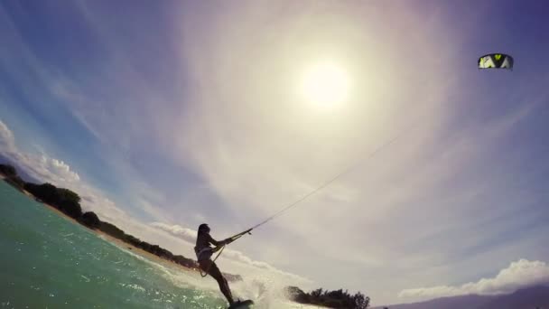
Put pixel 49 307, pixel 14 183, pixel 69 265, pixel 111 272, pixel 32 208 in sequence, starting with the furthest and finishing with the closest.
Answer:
pixel 14 183 → pixel 32 208 → pixel 111 272 → pixel 69 265 → pixel 49 307

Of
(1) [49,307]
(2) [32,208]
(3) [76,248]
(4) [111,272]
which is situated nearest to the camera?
(1) [49,307]

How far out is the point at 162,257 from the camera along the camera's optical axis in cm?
5972

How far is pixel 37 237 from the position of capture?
9.82 m

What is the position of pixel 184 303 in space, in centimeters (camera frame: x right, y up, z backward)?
(-281, -464, -870)

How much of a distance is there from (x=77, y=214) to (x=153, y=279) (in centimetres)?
3822

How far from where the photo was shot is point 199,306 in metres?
8.77

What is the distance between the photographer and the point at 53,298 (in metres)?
5.04

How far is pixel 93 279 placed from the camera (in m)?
7.49

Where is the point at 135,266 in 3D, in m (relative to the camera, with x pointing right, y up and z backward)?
(-7.24, -5.83, -14.55)

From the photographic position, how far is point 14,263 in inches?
242

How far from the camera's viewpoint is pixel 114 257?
1417 centimetres

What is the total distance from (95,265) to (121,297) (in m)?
3.79

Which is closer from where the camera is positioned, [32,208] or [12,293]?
[12,293]

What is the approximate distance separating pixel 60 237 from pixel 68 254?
13.7 ft

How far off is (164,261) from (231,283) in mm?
44034

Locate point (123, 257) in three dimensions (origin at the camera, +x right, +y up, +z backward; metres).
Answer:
(-9.04, -6.13, -16.64)

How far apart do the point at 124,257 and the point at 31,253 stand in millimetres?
10438

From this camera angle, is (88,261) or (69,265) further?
(88,261)

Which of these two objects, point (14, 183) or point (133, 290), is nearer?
point (133, 290)

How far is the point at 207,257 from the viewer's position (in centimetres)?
1073

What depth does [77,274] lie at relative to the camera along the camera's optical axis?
7352 mm

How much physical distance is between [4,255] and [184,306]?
452 centimetres
